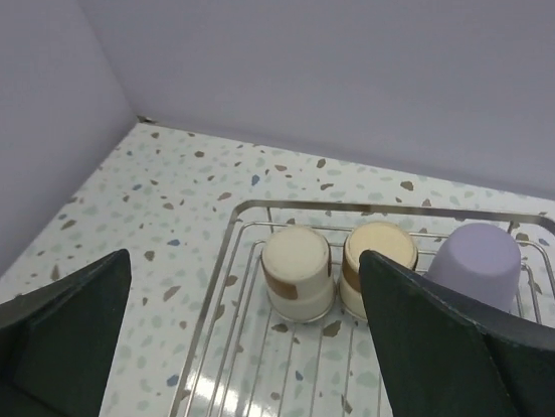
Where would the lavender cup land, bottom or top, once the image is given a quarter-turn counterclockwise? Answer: Top.
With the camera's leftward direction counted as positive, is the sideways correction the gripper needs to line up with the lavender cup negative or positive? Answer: Negative.
